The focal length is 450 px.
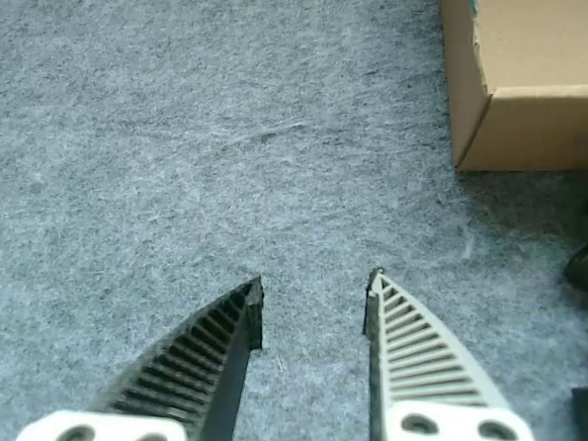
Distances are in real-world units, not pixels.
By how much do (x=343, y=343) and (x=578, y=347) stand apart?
8.1cm

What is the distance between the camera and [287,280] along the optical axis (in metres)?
0.180

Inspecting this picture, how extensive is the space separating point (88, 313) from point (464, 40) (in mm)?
184

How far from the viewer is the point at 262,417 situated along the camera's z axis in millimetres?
164

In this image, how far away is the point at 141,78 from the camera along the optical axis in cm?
23.0

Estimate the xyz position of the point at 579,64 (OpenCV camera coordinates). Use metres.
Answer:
(0.121, -0.066, 0.190)

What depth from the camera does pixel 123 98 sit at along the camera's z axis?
0.228 m

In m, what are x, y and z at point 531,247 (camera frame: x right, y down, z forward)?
(0.089, 0.010, 0.170)

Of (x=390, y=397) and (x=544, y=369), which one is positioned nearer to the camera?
(x=390, y=397)

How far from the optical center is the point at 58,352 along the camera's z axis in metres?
0.185

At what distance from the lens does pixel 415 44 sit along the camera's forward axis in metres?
0.211

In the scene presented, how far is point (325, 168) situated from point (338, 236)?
3.2 centimetres

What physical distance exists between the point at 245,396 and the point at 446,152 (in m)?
0.127

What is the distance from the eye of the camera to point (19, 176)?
0.727 ft

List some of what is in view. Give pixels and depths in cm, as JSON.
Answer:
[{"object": "dark sleeve", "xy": [586, 266], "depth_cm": 15.4}]

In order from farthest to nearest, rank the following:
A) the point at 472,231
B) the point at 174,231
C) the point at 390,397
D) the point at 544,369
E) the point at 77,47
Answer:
the point at 77,47 > the point at 174,231 > the point at 472,231 > the point at 544,369 > the point at 390,397

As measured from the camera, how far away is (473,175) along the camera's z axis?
0.602 ft

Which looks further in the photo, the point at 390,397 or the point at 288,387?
the point at 288,387
